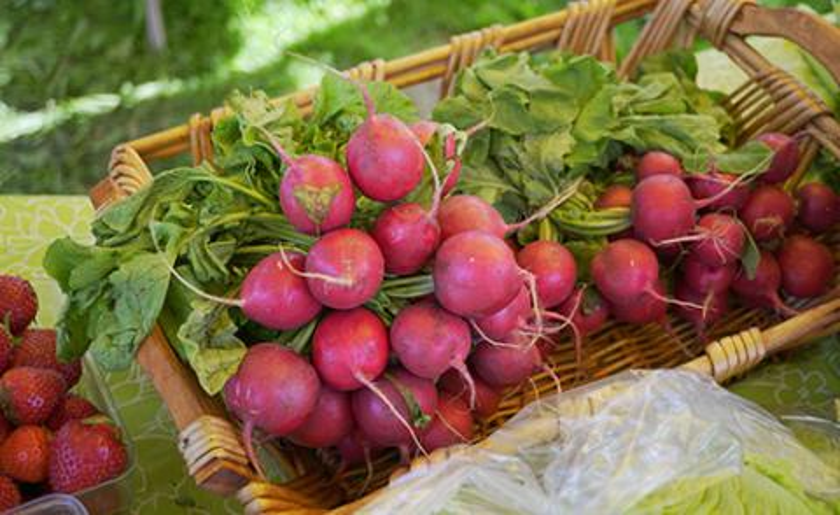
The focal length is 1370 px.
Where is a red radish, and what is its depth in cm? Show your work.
Position in the image: (272, 393)
Edges: (251, 461), (289, 349)
Apparent span = √((289 − 251)² + (461 − 349)²) = 118 px
Actual span ≈ 4.7 cm
Distance = focal length × actual span / apparent span = 1370 × 4.7 / 118 = 54.6 cm
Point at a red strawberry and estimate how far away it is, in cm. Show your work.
Position in the image: (84, 456)
Edges: (49, 475), (118, 438)
Apparent span = √((118 − 49)² + (475 − 438)²) = 78 px
Actual span ≈ 3.2 cm
Distance = focal length × actual span / apparent span = 1370 × 3.2 / 78 = 56.2 cm
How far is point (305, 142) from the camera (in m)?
0.60
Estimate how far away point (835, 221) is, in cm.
71.4
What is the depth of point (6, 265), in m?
0.72
